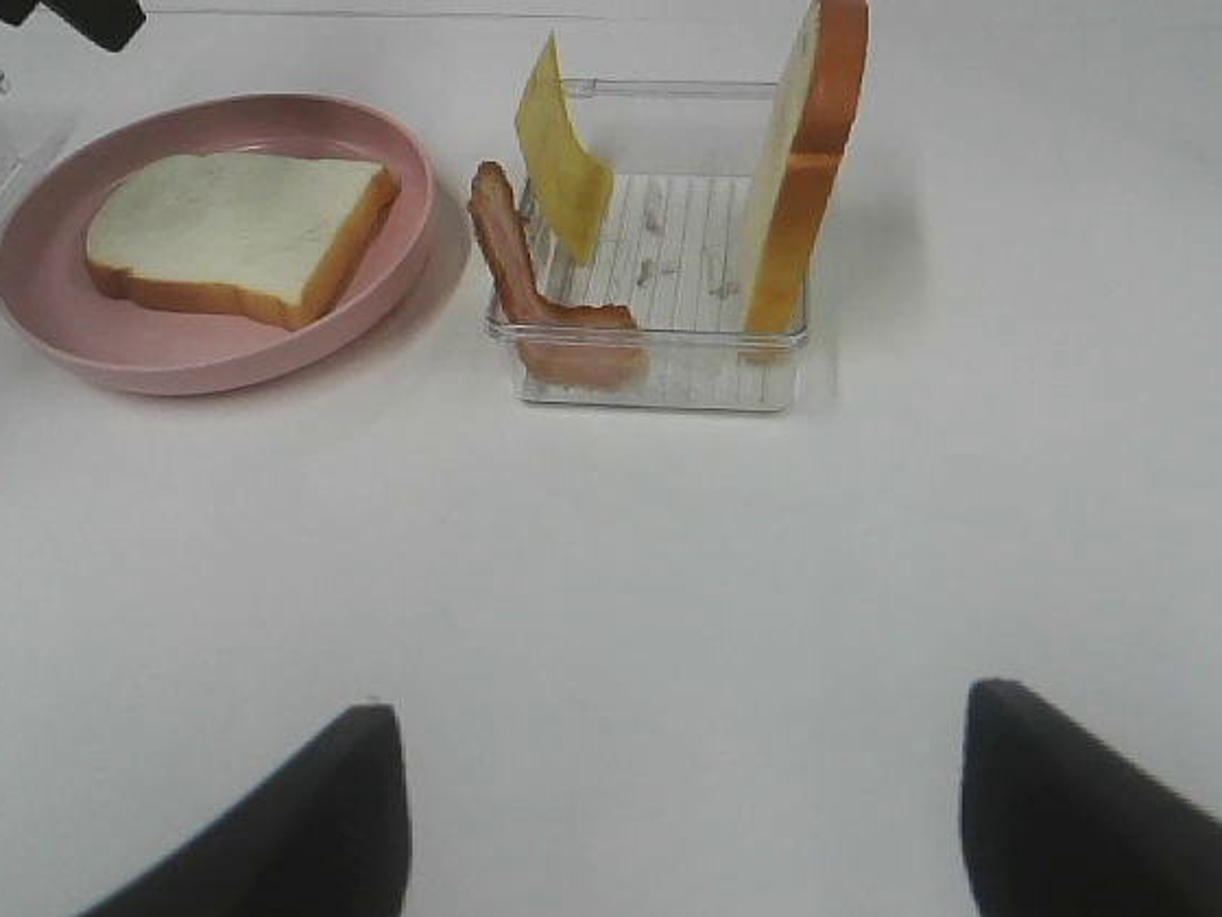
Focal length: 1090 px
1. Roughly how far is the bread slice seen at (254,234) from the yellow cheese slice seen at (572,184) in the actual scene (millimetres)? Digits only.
153
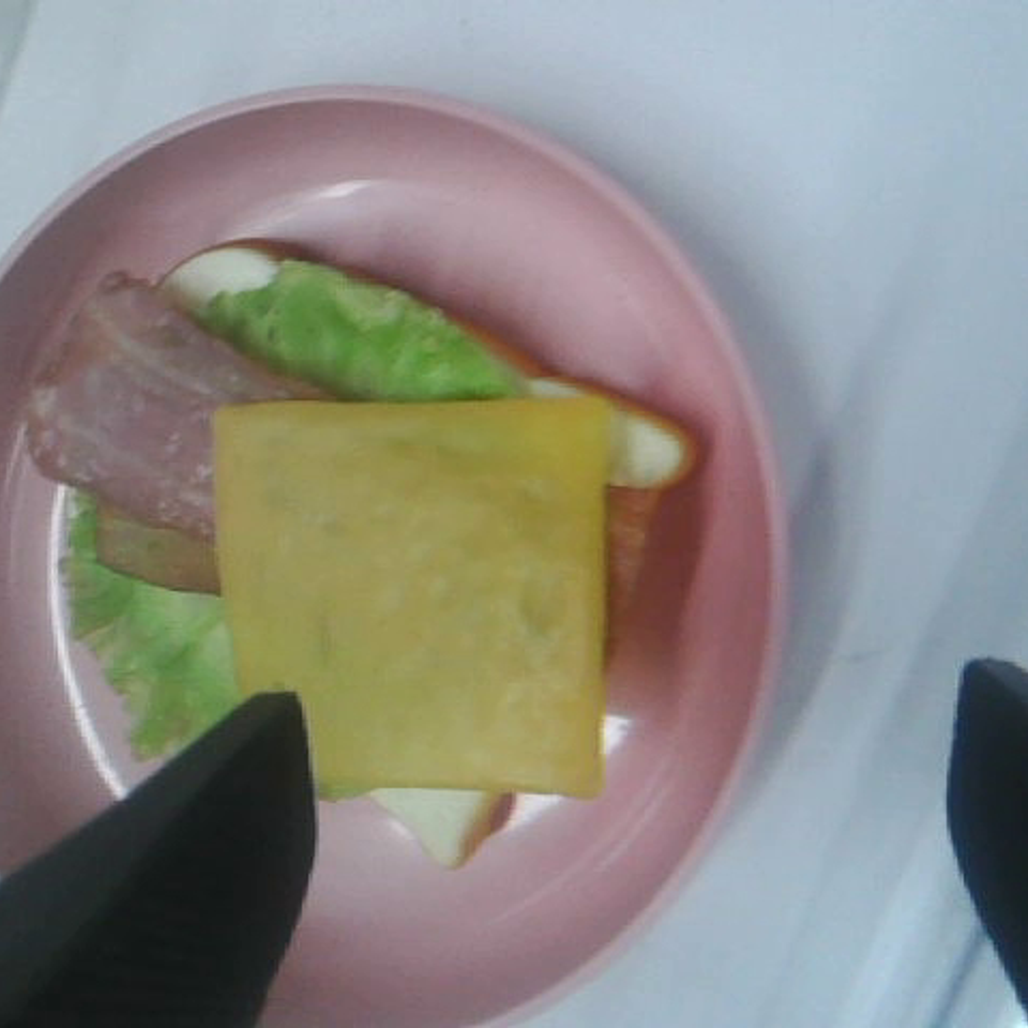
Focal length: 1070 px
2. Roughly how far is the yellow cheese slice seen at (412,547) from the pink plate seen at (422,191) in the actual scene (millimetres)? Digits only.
83
